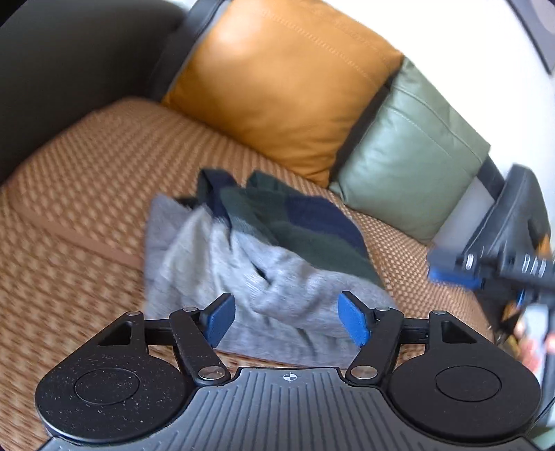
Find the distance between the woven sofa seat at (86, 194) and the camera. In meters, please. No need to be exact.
0.22
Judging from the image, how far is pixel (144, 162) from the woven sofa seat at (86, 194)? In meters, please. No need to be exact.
0.10
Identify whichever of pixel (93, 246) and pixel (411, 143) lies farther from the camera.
pixel (411, 143)
